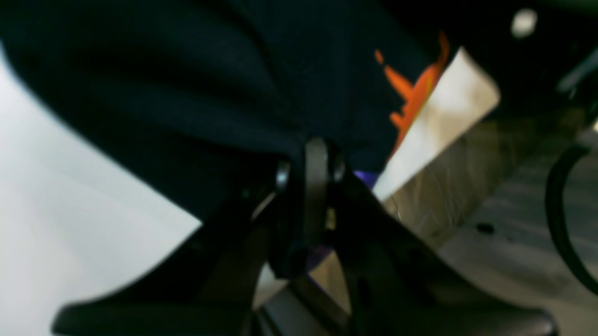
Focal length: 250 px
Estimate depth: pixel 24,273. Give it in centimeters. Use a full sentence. Measured from the camera, pixel 24,273 is 9 centimeters away.
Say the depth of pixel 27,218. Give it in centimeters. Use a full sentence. Seen from the camera, pixel 27,218 lies at a depth of 9 centimeters.
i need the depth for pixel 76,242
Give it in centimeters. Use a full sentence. Pixel 76,242 sits 10 centimeters from the camera.
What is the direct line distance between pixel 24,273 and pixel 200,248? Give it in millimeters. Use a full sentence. The actual distance between pixel 24,273 and pixel 200,248 is close to 87 millimeters.
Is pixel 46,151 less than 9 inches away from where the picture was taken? Yep.
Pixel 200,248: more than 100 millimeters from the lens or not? Nope.
